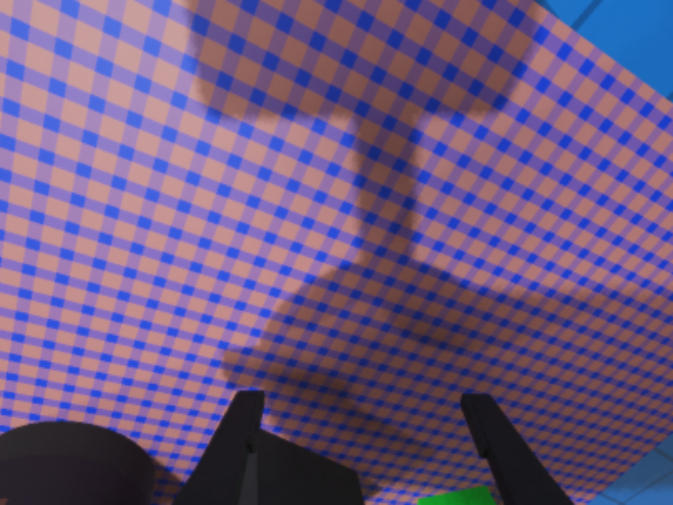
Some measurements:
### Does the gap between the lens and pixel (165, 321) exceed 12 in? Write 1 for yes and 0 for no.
0

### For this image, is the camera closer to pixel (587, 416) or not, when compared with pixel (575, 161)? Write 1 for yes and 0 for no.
0

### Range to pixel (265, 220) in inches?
4.9

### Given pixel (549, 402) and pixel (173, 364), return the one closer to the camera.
pixel (173, 364)

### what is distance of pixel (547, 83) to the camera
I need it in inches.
4.9

